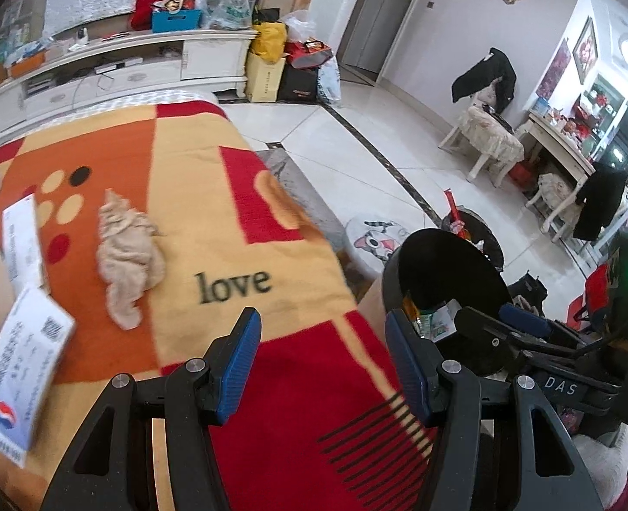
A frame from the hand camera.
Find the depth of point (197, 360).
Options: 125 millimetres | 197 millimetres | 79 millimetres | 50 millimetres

79 millimetres

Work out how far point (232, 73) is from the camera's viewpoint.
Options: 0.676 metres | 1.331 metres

1.331 metres

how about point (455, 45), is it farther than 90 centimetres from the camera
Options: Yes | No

Yes

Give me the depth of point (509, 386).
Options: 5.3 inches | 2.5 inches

2.5 inches

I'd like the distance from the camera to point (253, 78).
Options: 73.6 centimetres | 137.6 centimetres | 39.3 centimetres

137.6 centimetres

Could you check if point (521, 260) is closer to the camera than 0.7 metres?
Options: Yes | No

No

